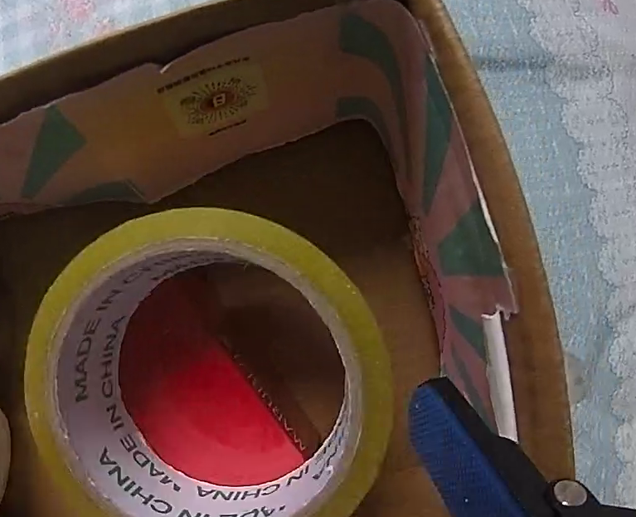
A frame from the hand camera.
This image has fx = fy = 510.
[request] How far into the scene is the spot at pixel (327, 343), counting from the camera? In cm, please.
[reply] 19
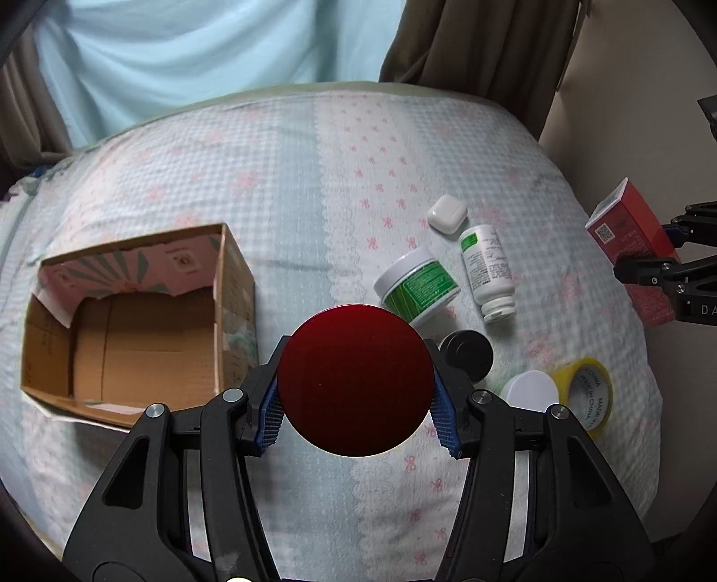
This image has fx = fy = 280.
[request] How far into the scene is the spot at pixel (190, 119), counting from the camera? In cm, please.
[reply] 44
